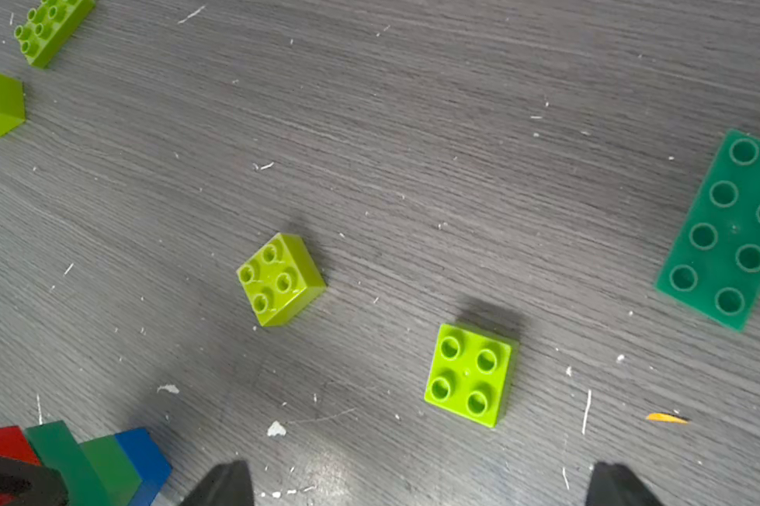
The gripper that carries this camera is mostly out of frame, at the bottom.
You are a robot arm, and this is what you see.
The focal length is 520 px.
Straight-line range from the fingertips to the partly built carrot located at [74, 486]: two hundred thirty-nine millimetres.
